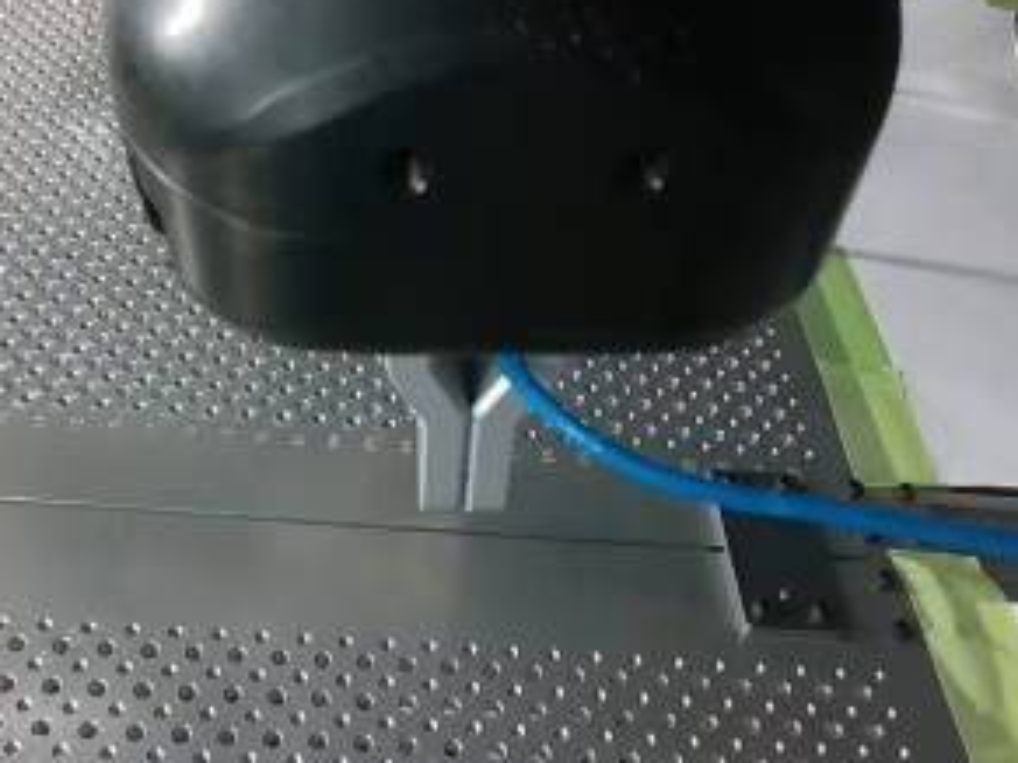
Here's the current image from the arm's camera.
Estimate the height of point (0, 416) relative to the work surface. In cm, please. 0.0 cm
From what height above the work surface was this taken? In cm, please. 44.5 cm
